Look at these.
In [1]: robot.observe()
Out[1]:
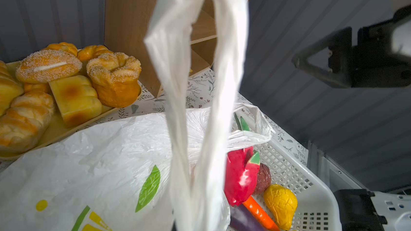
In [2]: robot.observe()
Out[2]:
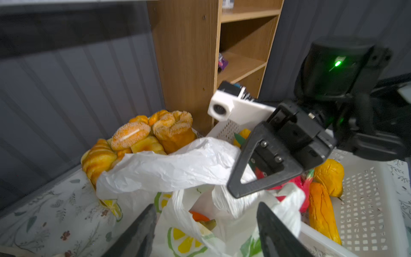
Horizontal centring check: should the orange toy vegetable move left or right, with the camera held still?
Left
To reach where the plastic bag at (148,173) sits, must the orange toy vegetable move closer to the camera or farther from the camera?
Closer
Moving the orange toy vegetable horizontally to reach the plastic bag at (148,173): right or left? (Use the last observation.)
Left
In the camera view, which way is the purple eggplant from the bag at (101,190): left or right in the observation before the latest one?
Right
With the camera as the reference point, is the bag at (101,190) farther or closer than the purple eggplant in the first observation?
Closer
